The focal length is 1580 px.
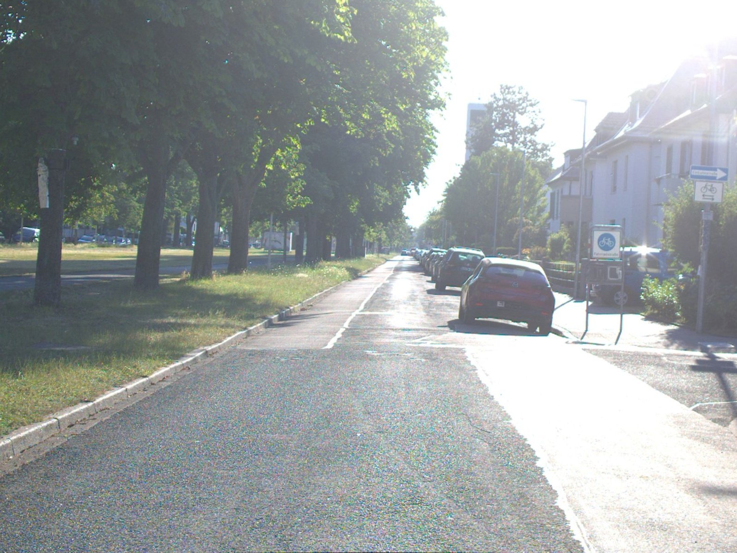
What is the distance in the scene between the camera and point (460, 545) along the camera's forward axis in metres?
8.46

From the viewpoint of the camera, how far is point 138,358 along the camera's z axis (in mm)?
18997

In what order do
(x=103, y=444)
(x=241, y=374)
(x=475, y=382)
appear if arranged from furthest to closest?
(x=241, y=374) → (x=475, y=382) → (x=103, y=444)

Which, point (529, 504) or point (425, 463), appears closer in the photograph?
point (529, 504)

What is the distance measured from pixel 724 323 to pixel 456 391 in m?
18.0

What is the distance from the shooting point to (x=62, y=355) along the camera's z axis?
18.7m

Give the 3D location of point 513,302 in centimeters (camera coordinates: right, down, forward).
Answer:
(291, 51, 3165)

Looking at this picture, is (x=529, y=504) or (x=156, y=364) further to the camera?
(x=156, y=364)

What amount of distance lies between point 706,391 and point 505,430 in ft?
21.8

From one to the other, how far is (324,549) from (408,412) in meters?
6.53

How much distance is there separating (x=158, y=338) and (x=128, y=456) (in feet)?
36.4

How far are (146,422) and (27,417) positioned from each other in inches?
60.4

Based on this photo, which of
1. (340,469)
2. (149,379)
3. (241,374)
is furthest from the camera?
(241,374)

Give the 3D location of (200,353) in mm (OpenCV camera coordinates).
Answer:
(-2322, 1058, 21793)

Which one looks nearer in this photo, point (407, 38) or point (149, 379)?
point (149, 379)

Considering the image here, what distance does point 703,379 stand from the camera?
20926 mm

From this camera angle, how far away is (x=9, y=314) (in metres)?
24.7

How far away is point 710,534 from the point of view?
927cm

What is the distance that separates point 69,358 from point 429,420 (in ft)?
19.1

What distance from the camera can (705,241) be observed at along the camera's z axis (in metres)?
39.1

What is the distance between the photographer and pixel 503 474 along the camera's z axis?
1115 centimetres

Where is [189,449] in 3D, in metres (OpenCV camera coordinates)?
(-1.37, 1.31, 12.06)

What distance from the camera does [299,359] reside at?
2221cm
